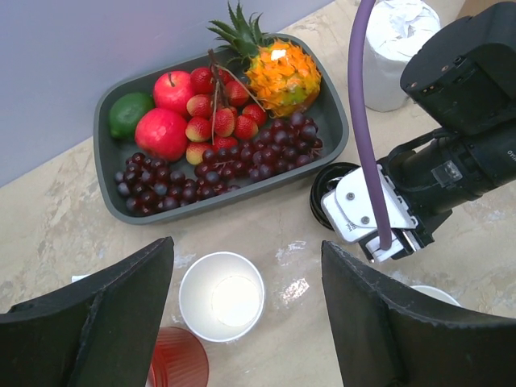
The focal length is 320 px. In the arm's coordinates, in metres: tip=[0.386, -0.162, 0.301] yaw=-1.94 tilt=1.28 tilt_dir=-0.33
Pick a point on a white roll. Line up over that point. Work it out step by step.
White roll: pixel (401, 24)
Going straight down, the gripper lands at: (283, 308)
Error right in the picture ~ 0.178 m
Error up in the picture ~ 0.347 m
Picture right, in the arm's axes = (cos(yaw), sin(yaw)) = (cos(-1.94), sin(-1.94)) = (-0.361, -0.933)
Picture up, in the arm's axes = (-sin(yaw), cos(yaw)) = (0.933, -0.361)
Move = error right * picture right + error up * picture up = 0.178 * (-0.361, -0.933) + 0.347 * (0.933, -0.361) = (0.259, -0.291) m
Goal = tip + move = (0.386, -0.162) + (0.259, -0.291) = (0.645, -0.453) m
Length of the move = sqrt(0.259**2 + (-0.291)**2) = 0.390 m
Lined up before moving (within 0.02 m)? 0.390 >= 0.02, so no
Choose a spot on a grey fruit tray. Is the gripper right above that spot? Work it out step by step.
Grey fruit tray: pixel (326, 110)
Going straight down, the gripper lands at: (283, 308)
Error right in the picture ~ 0.076 m
Error up in the picture ~ 0.277 m
Picture right, in the arm's axes = (cos(yaw), sin(yaw)) = (cos(-1.94), sin(-1.94)) = (-0.361, -0.933)
Picture up, in the arm's axes = (-sin(yaw), cos(yaw)) = (0.933, -0.361)
Move = error right * picture right + error up * picture up = 0.076 * (-0.361, -0.933) + 0.277 * (0.933, -0.361) = (0.231, -0.171) m
Goal = tip + move = (0.386, -0.162) + (0.231, -0.171) = (0.617, -0.333) m
Length of the move = sqrt(0.231**2 + (-0.171)**2) = 0.287 m
Lined up (within 0.02 m)? 0.287 >= 0.02, so no
